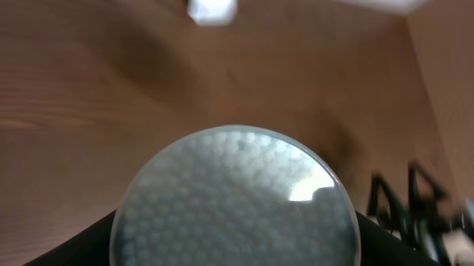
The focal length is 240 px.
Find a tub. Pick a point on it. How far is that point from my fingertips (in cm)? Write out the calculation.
Where the fingertips would meet: at (235, 218), depth ~ 9.5 cm
Tub: at (235, 196), depth ~ 7.8 cm
Ahead = object depth - fingertip depth = 7.8 - 9.5 = -1.7 cm
Right of the fingertips ~ 0.0 cm
Down from the fingertips ~ -1.3 cm
Distance = sqrt(ahead**2 + right**2 + down**2) = sqrt((-1.7)**2 + 0.0**2 + (-1.3)**2) = 2.1 cm
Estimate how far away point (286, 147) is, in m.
0.080
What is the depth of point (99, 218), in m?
0.371
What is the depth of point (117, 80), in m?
0.419
